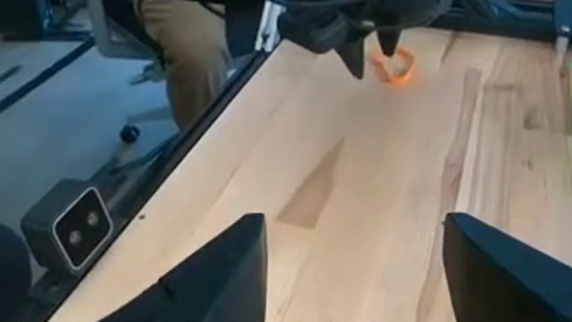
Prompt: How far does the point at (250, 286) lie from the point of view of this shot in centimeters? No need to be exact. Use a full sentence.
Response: The estimated depth of the point at (250, 286) from the camera is 9 cm.

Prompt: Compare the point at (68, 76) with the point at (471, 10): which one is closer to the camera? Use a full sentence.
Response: When the point at (68, 76) and the point at (471, 10) are compared by distance to the camera, the closer is the point at (471, 10).

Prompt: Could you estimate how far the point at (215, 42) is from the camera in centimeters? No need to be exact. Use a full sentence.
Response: Looking through the camera, the point at (215, 42) is about 139 cm away.

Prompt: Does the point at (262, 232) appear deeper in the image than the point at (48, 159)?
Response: No

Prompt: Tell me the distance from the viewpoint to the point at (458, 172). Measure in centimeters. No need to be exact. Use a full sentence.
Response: Along the camera's viewing axis, the point at (458, 172) is 43 cm out.

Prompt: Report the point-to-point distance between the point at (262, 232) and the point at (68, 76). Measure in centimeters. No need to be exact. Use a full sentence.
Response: Going straight from the point at (262, 232) to the point at (68, 76) covers 244 cm.

